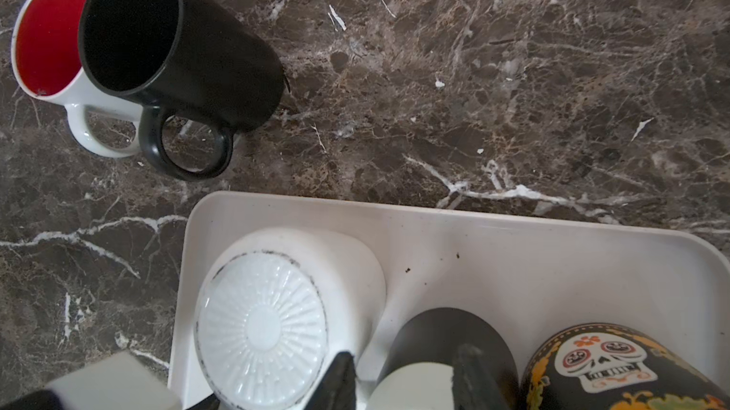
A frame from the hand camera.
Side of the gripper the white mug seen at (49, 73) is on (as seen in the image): left
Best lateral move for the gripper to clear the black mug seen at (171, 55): right.
